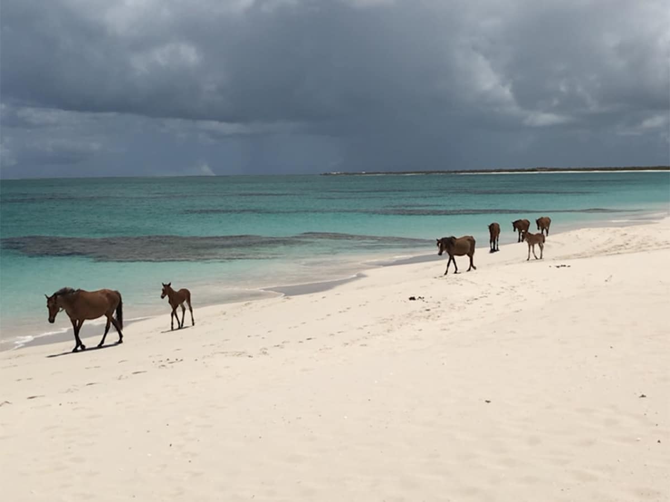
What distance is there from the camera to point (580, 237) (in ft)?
86.8

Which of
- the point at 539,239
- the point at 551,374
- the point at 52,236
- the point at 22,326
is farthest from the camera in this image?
the point at 52,236

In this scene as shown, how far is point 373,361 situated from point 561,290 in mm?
6806

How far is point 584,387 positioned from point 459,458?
2373 mm

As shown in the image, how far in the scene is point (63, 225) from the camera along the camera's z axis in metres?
47.7

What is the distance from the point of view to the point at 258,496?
16.8 ft

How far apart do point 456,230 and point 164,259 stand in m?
18.6

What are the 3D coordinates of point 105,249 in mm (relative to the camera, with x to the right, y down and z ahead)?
(-12470, -106, 32844)

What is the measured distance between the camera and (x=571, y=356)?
27.3 feet

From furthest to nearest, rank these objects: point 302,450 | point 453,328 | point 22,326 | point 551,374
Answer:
1. point 22,326
2. point 453,328
3. point 551,374
4. point 302,450

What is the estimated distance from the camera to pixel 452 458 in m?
5.47

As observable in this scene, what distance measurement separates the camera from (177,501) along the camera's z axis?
5.13 m

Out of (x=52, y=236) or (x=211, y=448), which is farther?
(x=52, y=236)

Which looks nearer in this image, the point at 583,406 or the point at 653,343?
the point at 583,406

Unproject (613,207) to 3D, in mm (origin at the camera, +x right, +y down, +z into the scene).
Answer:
(24293, -3826, 52688)

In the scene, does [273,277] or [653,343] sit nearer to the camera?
[653,343]

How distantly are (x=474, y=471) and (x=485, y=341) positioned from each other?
467cm

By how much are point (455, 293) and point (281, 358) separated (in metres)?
5.92

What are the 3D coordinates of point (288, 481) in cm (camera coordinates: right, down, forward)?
(-41, 204, 534)

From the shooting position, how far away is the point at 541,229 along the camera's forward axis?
2833 centimetres

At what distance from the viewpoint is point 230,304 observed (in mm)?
16797

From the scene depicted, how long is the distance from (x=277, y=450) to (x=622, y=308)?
7356mm

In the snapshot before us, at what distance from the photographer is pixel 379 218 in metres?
49.2
